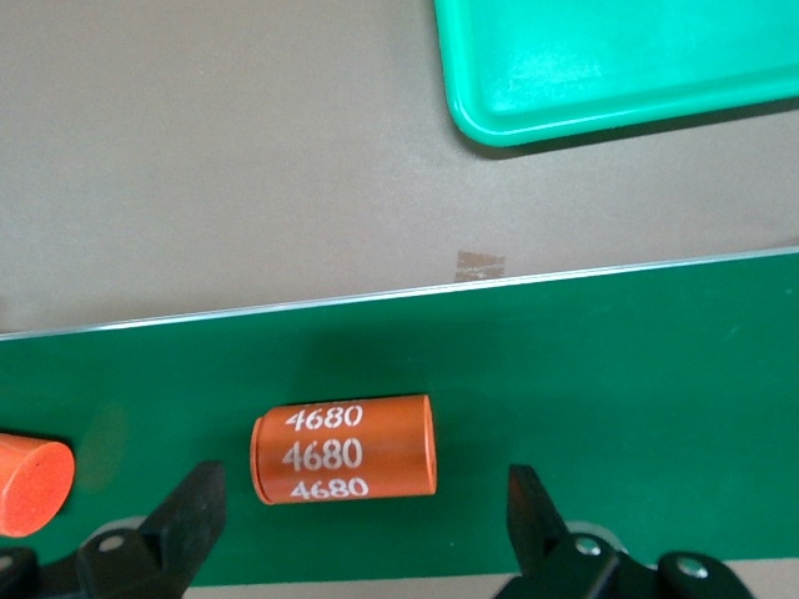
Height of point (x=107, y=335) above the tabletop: 7.0 centimetres
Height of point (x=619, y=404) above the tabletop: 7.1 centimetres
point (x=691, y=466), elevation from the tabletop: 7.2 centimetres
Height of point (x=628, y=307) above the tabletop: 7.0 centimetres
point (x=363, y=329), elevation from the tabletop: 7.0 centimetres
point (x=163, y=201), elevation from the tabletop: 0.0 centimetres
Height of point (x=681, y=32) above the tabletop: 0.0 centimetres
